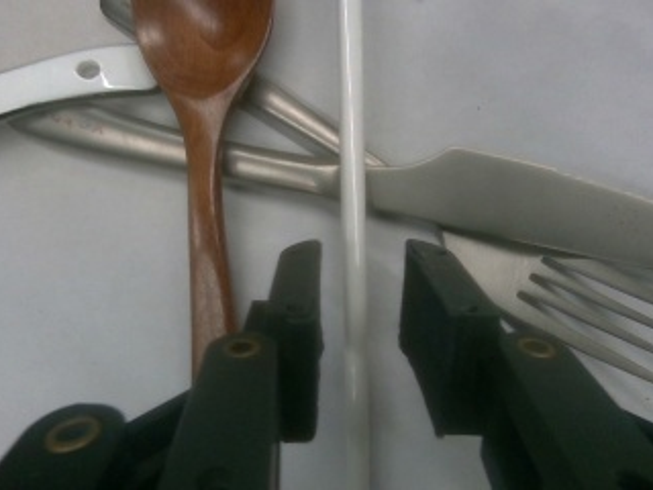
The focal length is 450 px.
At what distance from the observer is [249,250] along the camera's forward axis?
0.129m

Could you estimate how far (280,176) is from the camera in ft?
0.408

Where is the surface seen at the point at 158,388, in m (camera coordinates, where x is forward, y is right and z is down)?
(0.127, -0.048, 0.041)

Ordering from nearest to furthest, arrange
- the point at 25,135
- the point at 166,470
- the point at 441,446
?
the point at 166,470, the point at 441,446, the point at 25,135

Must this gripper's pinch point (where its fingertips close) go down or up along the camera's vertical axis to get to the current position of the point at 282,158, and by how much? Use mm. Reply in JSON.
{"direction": "up", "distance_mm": 31}

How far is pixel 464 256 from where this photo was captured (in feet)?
0.397

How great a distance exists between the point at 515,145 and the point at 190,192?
0.301ft

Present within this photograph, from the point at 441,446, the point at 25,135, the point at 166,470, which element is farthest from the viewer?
the point at 25,135

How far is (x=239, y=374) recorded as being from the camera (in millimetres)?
62

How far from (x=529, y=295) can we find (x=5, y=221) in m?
0.157

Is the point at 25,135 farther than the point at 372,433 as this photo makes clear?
Yes

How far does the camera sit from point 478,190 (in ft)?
0.380

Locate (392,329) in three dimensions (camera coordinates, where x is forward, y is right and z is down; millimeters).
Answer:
(123, 18, 23)

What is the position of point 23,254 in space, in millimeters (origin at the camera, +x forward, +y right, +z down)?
(136, -94, 3)

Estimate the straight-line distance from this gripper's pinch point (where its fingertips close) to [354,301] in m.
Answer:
0.011

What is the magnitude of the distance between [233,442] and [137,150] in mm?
106

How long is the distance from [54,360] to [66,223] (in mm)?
41

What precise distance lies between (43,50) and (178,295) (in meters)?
0.095

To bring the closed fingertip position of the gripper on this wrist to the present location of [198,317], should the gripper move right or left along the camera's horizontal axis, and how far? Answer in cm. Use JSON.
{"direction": "left", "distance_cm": 4.2}

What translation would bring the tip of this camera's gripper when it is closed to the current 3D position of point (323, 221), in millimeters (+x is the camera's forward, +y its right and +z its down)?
(16, -9, -13)

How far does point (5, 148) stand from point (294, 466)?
133mm

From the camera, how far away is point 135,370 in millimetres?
128

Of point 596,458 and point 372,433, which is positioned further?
point 372,433

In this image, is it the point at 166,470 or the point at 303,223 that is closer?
the point at 166,470

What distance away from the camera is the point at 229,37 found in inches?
4.62

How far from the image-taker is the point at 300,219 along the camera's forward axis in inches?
5.08

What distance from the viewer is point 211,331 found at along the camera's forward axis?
4.66 inches
